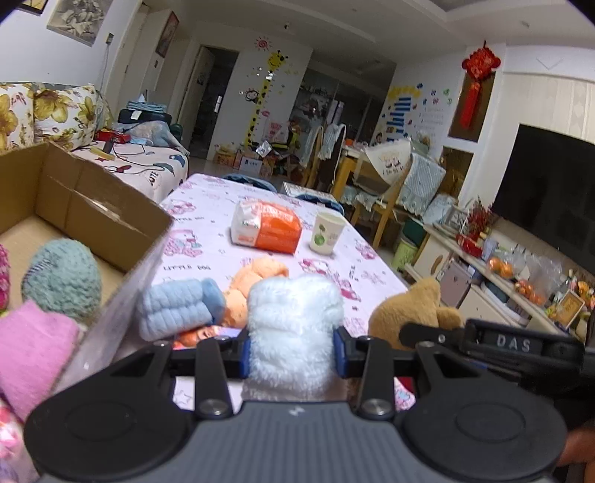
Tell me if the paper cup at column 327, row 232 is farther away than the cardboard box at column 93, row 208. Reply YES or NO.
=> YES
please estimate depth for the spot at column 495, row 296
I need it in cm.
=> around 107.6 centimetres
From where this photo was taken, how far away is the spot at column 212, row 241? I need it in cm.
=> around 45.1 centimetres
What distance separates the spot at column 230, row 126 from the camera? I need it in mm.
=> around 3445 millimetres
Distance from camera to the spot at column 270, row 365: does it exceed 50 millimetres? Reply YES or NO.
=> YES
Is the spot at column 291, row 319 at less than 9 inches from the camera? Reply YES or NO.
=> YES
